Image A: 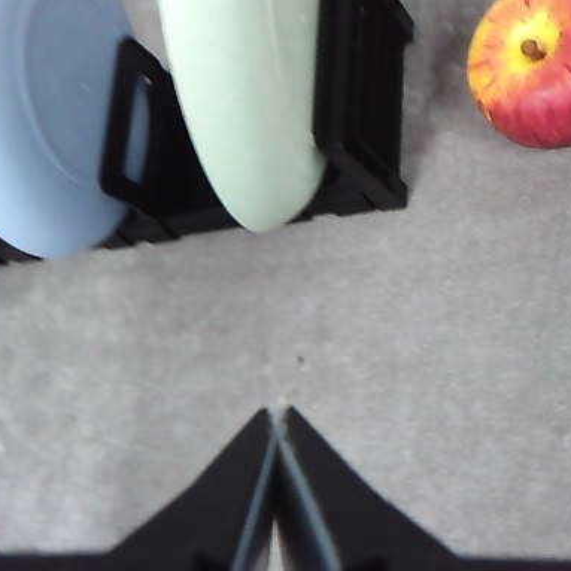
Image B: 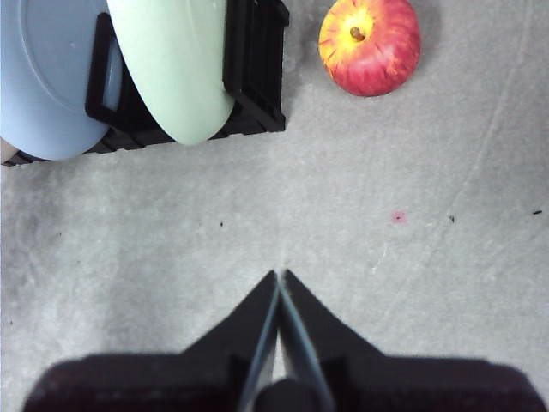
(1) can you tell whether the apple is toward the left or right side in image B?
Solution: right
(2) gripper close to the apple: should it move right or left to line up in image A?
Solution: right
